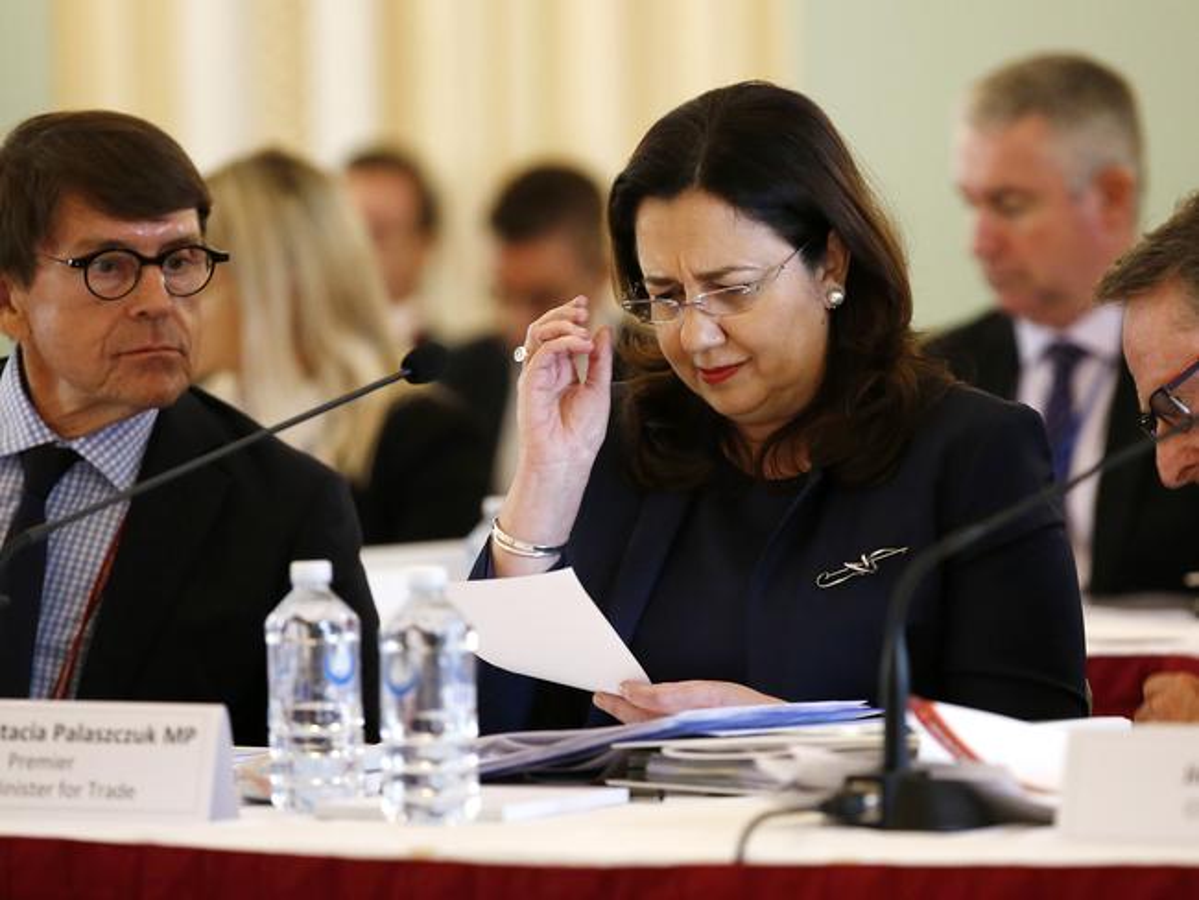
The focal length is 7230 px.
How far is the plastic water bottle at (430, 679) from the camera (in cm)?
567.5
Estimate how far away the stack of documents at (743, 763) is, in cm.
571.7
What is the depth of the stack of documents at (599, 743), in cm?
579.5
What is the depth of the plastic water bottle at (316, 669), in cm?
577.2
